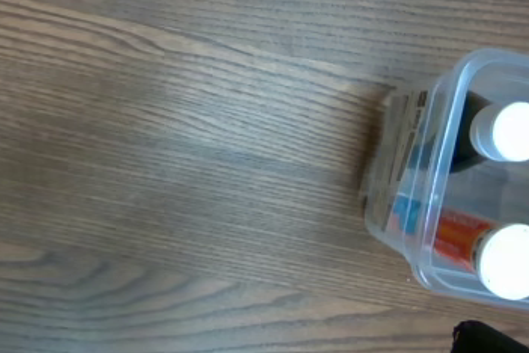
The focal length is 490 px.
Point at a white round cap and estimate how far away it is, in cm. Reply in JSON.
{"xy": [516, 252], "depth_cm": 21.6}
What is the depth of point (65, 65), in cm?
32.1
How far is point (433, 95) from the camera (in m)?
0.273
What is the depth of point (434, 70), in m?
0.352
